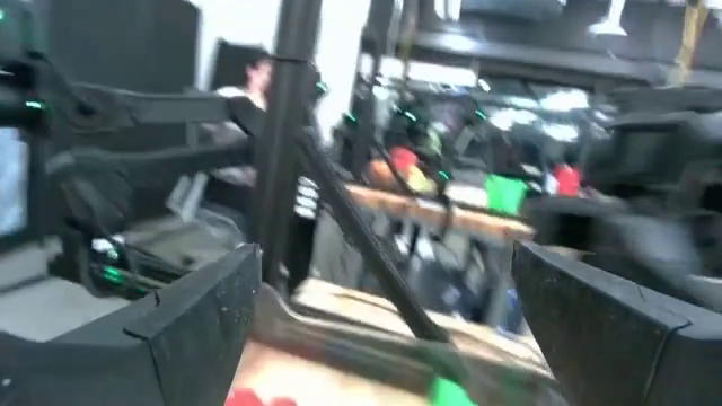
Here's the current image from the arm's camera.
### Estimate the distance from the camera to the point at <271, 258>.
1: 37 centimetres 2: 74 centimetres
1

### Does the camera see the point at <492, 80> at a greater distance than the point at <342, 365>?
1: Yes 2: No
1

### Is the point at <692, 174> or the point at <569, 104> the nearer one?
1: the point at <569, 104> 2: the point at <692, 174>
2

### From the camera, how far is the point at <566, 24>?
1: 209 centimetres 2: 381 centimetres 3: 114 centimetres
2

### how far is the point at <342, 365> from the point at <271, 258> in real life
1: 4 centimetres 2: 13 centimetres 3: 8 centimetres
2

